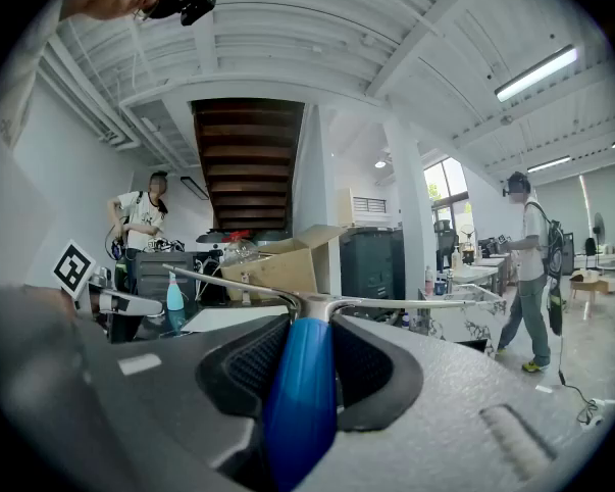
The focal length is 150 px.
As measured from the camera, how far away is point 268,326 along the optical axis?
81 mm

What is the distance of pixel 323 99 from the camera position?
45.84 inches

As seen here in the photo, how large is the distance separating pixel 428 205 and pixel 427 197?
83 mm

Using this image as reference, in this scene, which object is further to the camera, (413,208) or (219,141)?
(219,141)

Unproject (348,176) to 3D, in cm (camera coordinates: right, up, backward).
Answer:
(163.5, 281.4, -574.8)

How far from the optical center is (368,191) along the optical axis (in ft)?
19.539

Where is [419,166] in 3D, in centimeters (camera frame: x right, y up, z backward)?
(112.0, 78.9, -122.7)

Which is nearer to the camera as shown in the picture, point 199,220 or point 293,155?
point 293,155

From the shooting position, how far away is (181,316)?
0.533 metres

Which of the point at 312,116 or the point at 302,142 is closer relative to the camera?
the point at 312,116

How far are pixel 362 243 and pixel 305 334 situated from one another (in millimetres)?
1324

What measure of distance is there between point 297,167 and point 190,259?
6.593 ft

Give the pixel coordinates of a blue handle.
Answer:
(301, 393)

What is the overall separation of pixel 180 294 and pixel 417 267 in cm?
176.6

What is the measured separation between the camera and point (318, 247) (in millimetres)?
1431

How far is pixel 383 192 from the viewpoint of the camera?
611.8cm

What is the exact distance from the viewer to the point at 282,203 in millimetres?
2415

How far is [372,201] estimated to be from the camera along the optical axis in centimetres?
609.2
